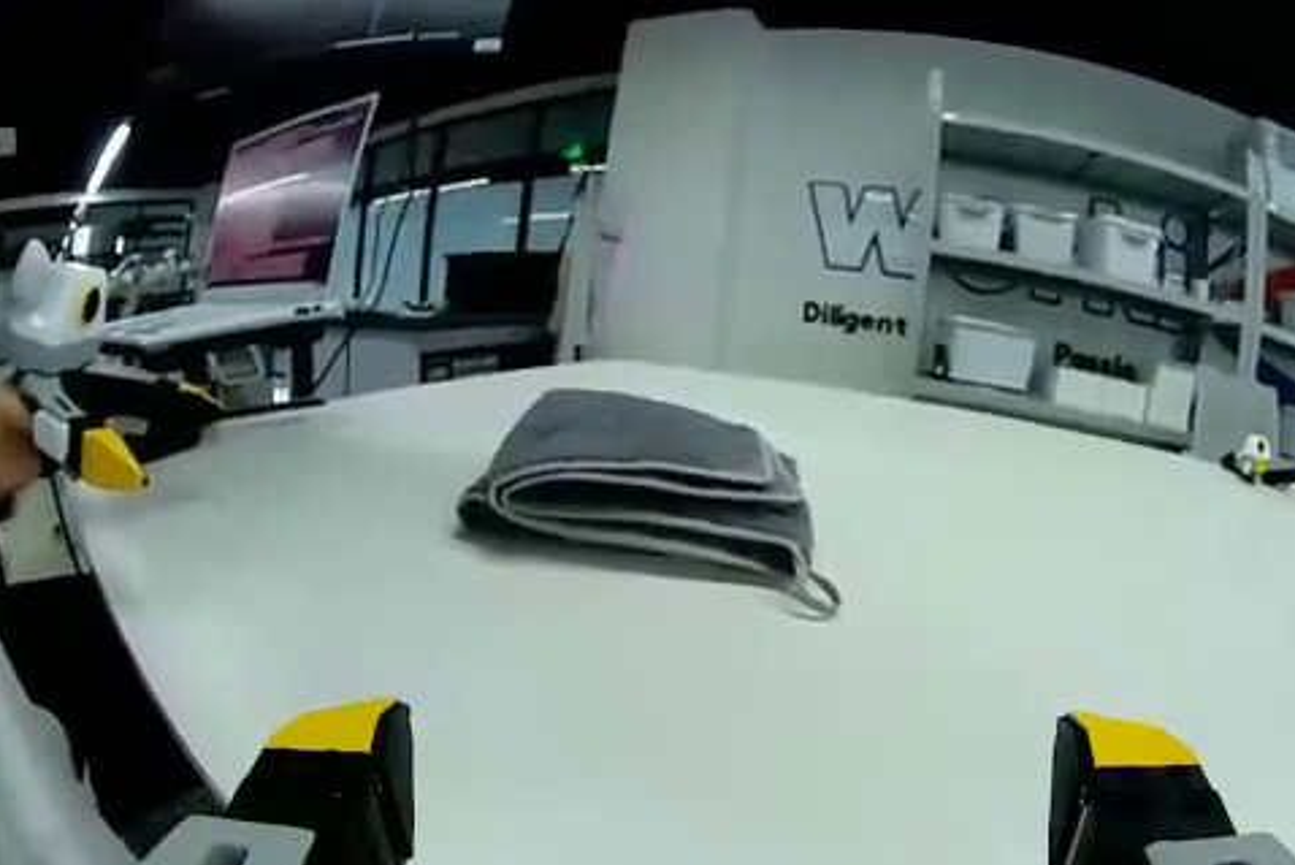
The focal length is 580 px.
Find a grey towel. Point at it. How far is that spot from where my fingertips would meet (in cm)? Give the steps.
Where the fingertips would meet: at (765, 689), depth ~ 12.8 cm
Grey towel: at (608, 470), depth ~ 29.8 cm
Forward = object depth - fingertip depth = 29.8 - 12.8 = 17.0 cm
Right of the fingertips ~ -6.9 cm
Down from the fingertips ~ -4.7 cm
Distance = sqrt(forward**2 + right**2 + down**2) = sqrt(17.0**2 + (-6.9)**2 + (-4.7)**2) = 18.9 cm
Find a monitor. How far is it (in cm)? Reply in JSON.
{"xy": [288, 185], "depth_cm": 49.7}
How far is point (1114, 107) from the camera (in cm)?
205.1
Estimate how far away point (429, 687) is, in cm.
18.4
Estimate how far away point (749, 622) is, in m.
0.264
